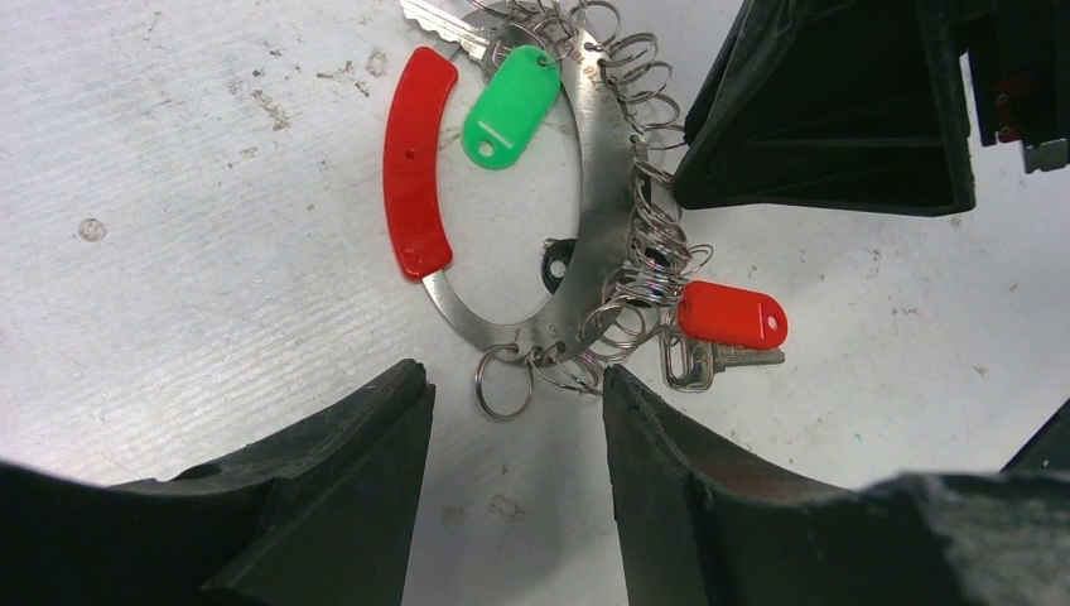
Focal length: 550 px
Input: what is distance of the green key @ x=517, y=97 to the camera
Output: 18.9 centimeters
Input: open gripper how much for the green key @ x=517, y=97?
Output: 2.1 centimeters
Input: Find the true width of the red key @ x=733, y=316.
Output: 2.1 centimeters
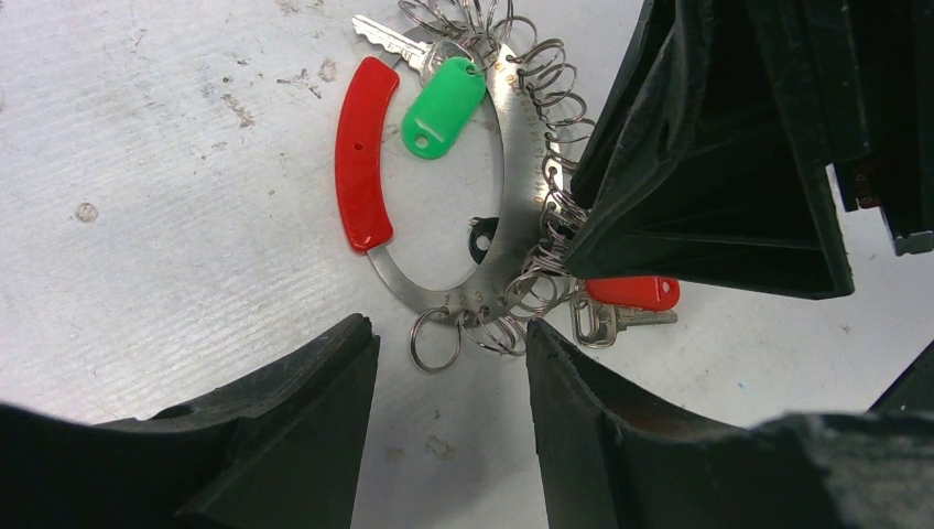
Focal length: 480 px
Input: what is distance of the green key @ x=442, y=109 to the camera
Output: 19.7 centimeters
